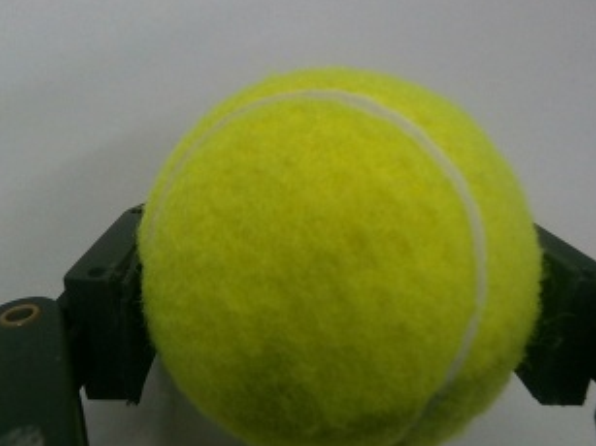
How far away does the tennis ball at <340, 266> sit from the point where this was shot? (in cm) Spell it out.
six centimetres
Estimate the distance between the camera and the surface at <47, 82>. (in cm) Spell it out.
twelve centimetres
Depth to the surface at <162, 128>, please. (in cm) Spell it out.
twelve centimetres
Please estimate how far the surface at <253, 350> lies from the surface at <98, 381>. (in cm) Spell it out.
three centimetres
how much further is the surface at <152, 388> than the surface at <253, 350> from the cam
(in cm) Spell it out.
four centimetres
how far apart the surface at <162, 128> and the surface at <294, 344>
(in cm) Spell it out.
nine centimetres
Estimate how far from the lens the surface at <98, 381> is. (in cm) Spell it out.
seven centimetres
